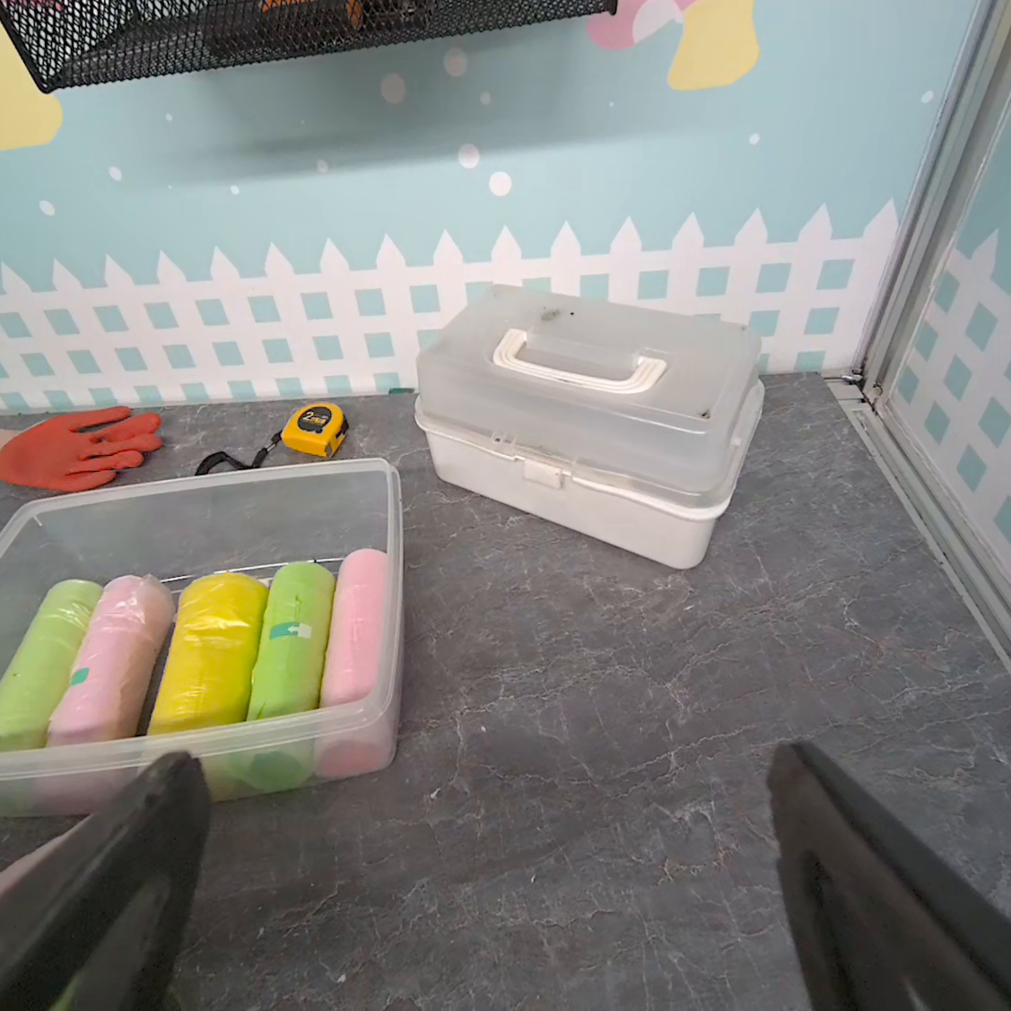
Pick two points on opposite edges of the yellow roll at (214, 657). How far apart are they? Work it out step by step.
Actual span ≈ 5.8 cm
Edge pixels: (170, 649), (253, 665)
Apparent span = √((253 - 170)² + (665 - 649)²) = 85 px
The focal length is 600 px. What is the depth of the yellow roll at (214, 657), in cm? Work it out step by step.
Distance = focal length × actual span / apparent span = 600 × 5.8 / 85 = 40.9 cm
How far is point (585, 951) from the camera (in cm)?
31.7
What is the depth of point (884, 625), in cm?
43.4
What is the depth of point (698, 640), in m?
0.439
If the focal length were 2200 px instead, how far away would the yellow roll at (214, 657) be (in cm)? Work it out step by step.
Distance = focal length × actual span / apparent span = 2200 × 5.8 / 85 = 150.1 cm
